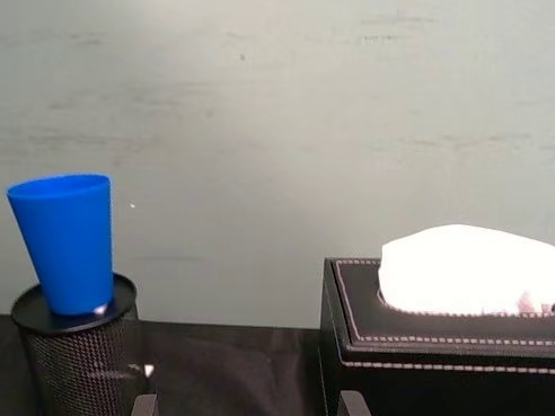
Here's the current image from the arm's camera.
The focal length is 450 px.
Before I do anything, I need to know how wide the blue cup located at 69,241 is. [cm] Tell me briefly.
Around 5.1 cm, I'd say.
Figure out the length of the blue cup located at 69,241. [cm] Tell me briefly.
close to 9.6 cm
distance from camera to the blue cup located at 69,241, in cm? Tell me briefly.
It's 26.4 cm away.
